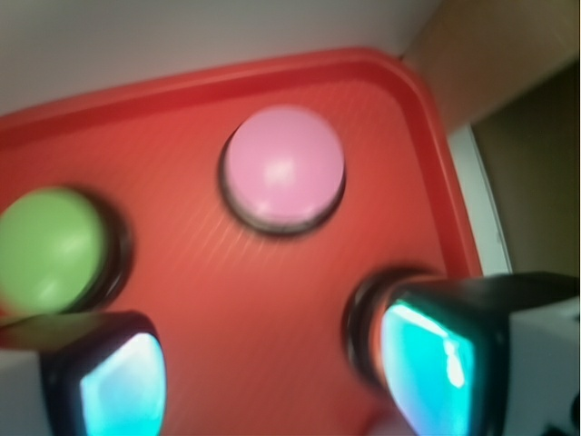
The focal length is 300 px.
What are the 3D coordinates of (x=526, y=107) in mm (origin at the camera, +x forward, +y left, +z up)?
(181, -164, 75)

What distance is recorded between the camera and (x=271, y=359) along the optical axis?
0.647 feet

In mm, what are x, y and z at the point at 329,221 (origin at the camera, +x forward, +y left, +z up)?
(211, -37, 1)

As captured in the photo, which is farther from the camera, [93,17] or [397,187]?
[397,187]

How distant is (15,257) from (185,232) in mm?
100

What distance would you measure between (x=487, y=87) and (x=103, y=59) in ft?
0.753

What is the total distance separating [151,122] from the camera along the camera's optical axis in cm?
21.0

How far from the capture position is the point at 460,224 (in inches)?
7.78

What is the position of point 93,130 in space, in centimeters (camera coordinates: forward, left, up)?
(20.5, 12.9, 6.5)

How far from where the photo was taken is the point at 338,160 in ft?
0.597

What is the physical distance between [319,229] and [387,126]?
9.4 centimetres

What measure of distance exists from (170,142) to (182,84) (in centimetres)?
4.0

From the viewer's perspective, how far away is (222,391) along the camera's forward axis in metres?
0.192

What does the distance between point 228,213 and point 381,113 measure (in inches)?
5.37

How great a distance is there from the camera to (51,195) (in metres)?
0.169

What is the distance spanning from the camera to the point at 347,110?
221mm

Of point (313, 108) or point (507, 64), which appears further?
point (313, 108)

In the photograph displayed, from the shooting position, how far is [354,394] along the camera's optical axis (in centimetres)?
19.9

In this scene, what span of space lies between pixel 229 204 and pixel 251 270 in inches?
1.83

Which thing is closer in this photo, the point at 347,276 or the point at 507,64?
the point at 507,64

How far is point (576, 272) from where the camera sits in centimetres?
17.3
